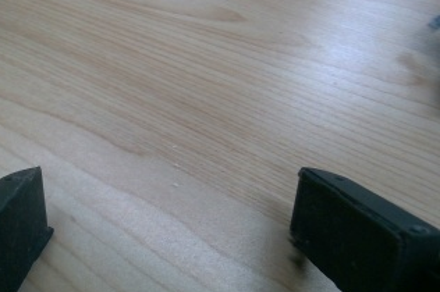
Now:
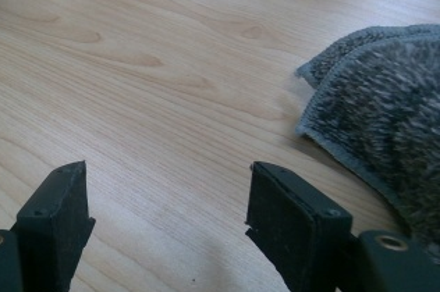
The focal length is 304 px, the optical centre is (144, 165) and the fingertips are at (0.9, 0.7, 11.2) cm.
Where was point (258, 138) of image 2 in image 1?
[394, 107]
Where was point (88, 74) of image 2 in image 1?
[150, 30]
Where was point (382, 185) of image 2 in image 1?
out of view
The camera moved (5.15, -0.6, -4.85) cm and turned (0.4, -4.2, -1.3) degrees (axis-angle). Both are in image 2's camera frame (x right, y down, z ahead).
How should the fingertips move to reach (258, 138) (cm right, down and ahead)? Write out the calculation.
Match in image 1: (394, 107)
Lens distortion: small
Corrected for the turn = (394, 107) rotated by (-0.4, 4.2, 1.3) degrees = (435, 112)
Parallax in x = 435 - 258 = 177 px
Pixels from centre = 435 - 144 = 291 px
Depth = (focal length × move right - pixels from centre × move ahead) / parallax = (304 × 5.15 - 291 × (-4.85)) / 177 = (1565.6 - (-1411.35)) / 177 = 2976.95 / 177 = 16.8 cm
Right of the camera = (x - centre x) × depth / focal length = (258 - 144) × 16.8 / 304 = 6.3 cm
Down from the camera = (y - centre y) × depth / focal length = (138 - 165) × 16.8 / 304 = -1.5 cm
Offset = (right, down, depth) - fingertips = (6.3, -1.5, 16.8) - (0.9, 0.7, 11.2) = (5.4, -2.2, 5.6) cm
Between the fingers? no
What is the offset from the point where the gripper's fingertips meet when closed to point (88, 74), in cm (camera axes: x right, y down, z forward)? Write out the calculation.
Match in image 1: (150, 30)
Lens distortion: small
Corrected for the turn = (150, 30) rotated by (-0.4, 4.2, 1.3) degrees = (175, 32)
Parallax in x = 175 - 88 = 87 px
Pixels from centre = 175 - 144 = 31 px
Depth = (focal length × move right - pixels from centre × move ahead) / parallax = (304 × 5.15 - 31 × (-4.85)) / 87 = (1565.6 - (-150.35)) / 87 = 1715.95 / 87 = 19.7 cm
Right of the camera = (x - centre x) × depth / focal length = (88 - 144) × 19.7 / 304 = -3.6 cm
Down from the camera = (y - centre y) × depth / focal length = (74 - 165) × 19.7 / 304 = -5.9 cm
Offset = (right, down, depth) - fingertips = (-3.6, -5.9, 19.7) - (0.9, 0.7, 11.2) = (-4.5, -6.6, 8.5) cm
Between the fingers? no
